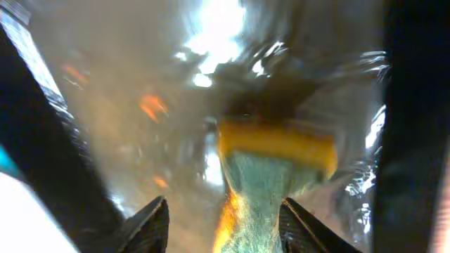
To get my fingers lined up with the sponge at (273,152), which way and how far do I move sideways?
Options: left by 2 cm | right by 2 cm
right by 2 cm
How far must the jaws travel forward to reach the level of the sponge at (273,152)?
Options: 18 cm | 4 cm | 8 cm | 2 cm
2 cm
Q: Based on the wrist camera image, which vertical direction must the end effector shift to point directly at the sponge at (273,152)?
Options: up | down
up
